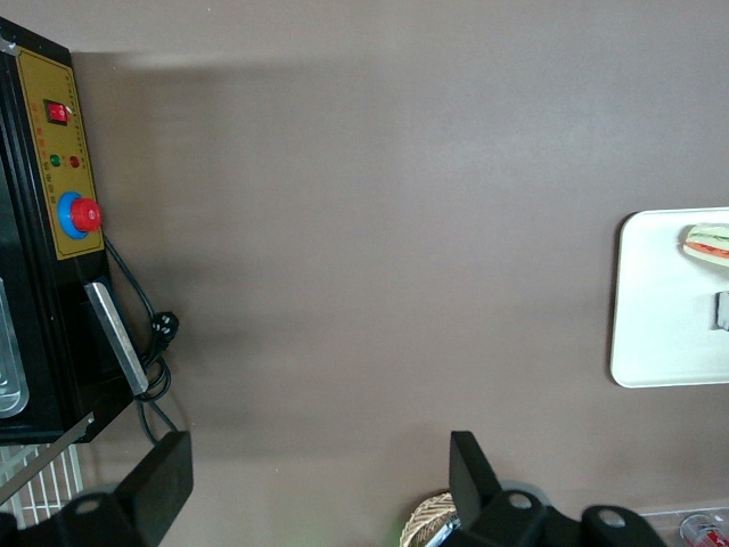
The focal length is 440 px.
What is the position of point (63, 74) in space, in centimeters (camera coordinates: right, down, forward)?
(-35.7, -24.0, 51.5)

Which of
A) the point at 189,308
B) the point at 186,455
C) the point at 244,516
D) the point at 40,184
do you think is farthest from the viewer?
the point at 244,516

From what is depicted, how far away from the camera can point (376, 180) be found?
588 mm

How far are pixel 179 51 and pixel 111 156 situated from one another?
161 millimetres

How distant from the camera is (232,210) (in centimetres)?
59.0

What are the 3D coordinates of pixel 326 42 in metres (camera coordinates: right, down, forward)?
(-0.052, -0.298, 0.554)

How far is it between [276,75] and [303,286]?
10.87 inches

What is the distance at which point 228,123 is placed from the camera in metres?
0.571

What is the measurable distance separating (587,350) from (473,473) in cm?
61.4

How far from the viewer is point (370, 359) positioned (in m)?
0.640

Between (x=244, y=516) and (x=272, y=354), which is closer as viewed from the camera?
(x=272, y=354)

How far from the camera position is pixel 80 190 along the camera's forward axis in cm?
53.2

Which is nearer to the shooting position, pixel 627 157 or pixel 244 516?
pixel 627 157

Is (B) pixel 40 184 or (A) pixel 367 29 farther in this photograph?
(A) pixel 367 29

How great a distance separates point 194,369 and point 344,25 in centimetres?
50.8

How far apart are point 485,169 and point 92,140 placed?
0.513 m

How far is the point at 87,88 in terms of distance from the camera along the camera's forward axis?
0.555m

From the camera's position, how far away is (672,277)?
62.0cm

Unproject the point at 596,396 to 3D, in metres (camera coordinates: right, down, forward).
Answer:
(0.344, 0.175, 0.661)

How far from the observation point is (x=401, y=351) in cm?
63.9

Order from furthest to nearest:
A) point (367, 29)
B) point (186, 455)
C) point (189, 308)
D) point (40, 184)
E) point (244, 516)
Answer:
point (244, 516)
point (189, 308)
point (367, 29)
point (40, 184)
point (186, 455)

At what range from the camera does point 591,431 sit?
67.3 cm

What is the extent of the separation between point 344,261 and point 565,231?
1.007 feet
